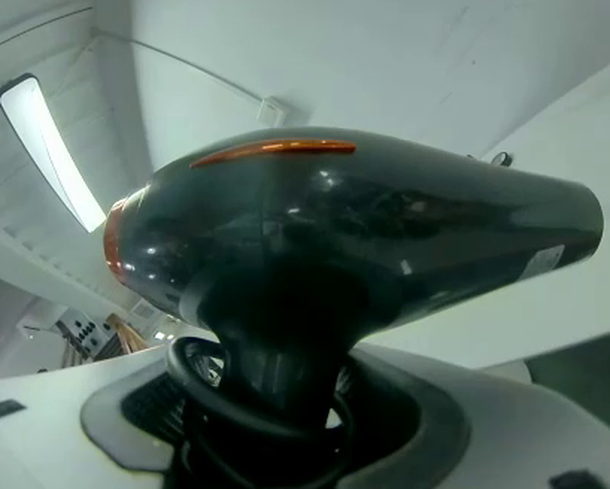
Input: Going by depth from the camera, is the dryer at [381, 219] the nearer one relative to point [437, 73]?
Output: yes
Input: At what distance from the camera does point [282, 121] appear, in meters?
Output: 0.696 meters
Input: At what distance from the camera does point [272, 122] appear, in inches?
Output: 26.9 inches
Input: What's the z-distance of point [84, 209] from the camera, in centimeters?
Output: 101.3 centimeters
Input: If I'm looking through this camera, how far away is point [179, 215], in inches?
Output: 2.6 inches
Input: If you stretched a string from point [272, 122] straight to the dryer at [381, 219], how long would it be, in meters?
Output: 0.744 meters
